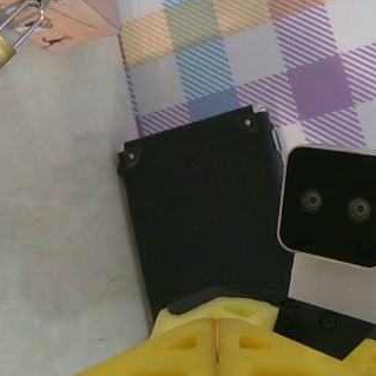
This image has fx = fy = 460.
Operator: what is distance of the spot at pixel column 123, row 166 to the camera
I need it in meters. Roughly is fine.
Robot: roughly 0.62 m
Operator: the depth at the black case at column 197, row 216 in meters? Roughly is fine.
Robot: roughly 0.58 m
Operator: The spot at pixel column 133, row 336 or the spot at pixel column 278, row 78: which one is nearer the camera?
Robot: the spot at pixel column 133, row 336
Operator: Distance of the spot at pixel column 62, row 194 from the lens in meters? Roughly is fine.
Robot: roughly 0.49 m
Operator: Please tell me the depth of the spot at pixel column 152, row 248 as seen from the camera. I need it in meters. Roughly is fine.
Robot: roughly 0.60 m
Operator: Estimate how far from the lens the spot at pixel column 84, row 172 is. I need it in meters. Roughly is fine.
Robot: roughly 0.54 m
Operator: What's the depth to the spot at pixel column 248, row 239 in meters? Roughly is fine.
Robot: roughly 0.56 m
